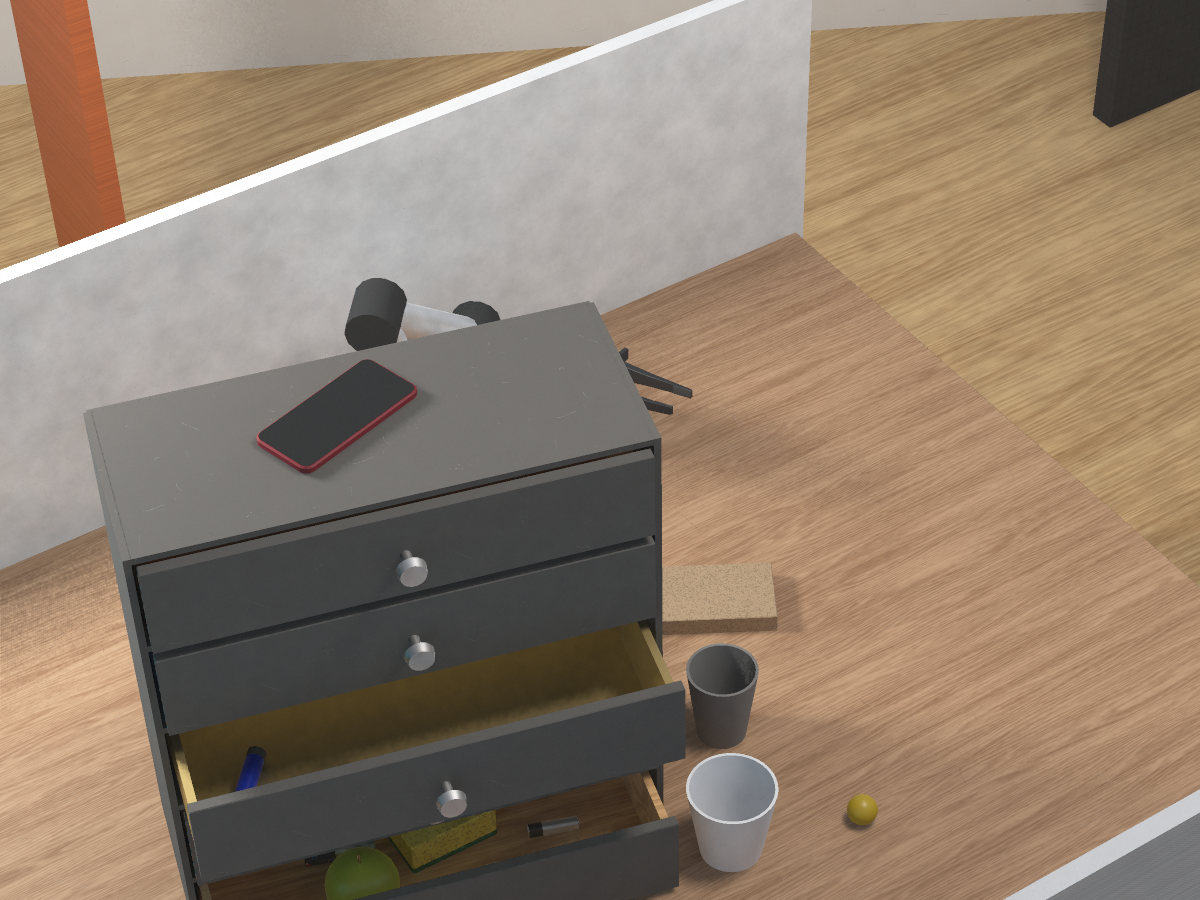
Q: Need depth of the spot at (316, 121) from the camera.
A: Roughly 5.11 m
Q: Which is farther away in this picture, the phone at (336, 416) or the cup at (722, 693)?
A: The cup
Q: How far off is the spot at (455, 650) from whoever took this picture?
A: Roughly 2.41 m
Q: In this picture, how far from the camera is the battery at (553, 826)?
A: Roughly 2.68 m
